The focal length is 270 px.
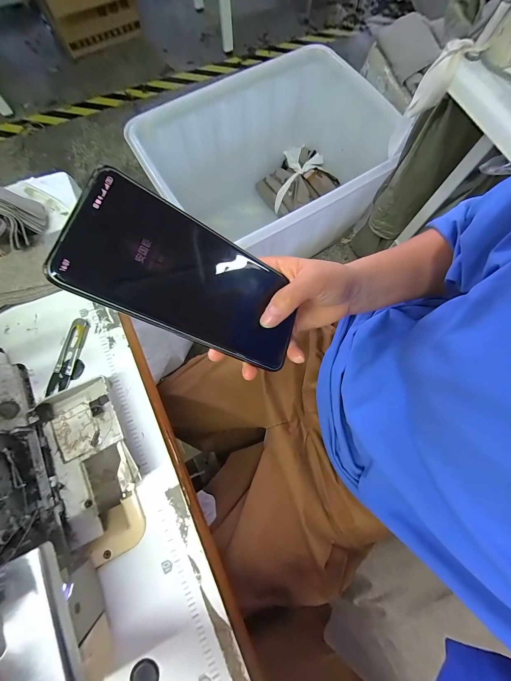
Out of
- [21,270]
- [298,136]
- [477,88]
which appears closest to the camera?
[21,270]

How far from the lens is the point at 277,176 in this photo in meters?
1.198

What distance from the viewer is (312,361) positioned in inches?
16.49

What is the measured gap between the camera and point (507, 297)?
0.192 m

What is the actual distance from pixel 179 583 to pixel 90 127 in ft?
6.097

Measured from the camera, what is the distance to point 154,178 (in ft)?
2.516

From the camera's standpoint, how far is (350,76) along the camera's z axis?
0.884m

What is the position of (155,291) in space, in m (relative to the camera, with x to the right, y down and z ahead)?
(-0.063, -0.031, 0.173)

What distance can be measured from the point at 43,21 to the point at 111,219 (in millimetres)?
2521

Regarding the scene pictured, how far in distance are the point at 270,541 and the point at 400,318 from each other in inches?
15.04

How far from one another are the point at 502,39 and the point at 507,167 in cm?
20.0

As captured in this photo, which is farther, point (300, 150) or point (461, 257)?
point (300, 150)

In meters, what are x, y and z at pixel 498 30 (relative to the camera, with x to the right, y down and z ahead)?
(0.396, -0.507, 0.446)

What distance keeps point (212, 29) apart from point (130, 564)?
97.90 inches

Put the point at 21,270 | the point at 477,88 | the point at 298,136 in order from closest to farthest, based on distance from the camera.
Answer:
the point at 21,270, the point at 477,88, the point at 298,136

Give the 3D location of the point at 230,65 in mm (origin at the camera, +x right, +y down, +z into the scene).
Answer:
(-138, -1550, 1536)

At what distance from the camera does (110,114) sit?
1418 mm

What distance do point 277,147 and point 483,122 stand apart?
0.828 metres

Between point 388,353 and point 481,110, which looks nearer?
point 388,353

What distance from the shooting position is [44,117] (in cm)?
133.1

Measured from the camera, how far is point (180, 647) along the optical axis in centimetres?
25.5

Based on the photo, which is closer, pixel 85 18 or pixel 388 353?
pixel 388 353

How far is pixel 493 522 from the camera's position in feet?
0.612
